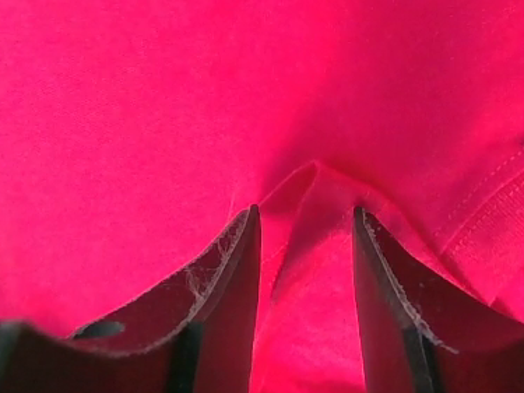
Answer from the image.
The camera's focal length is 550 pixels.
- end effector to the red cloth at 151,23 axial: 4.2 centimetres.
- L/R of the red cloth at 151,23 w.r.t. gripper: Left.
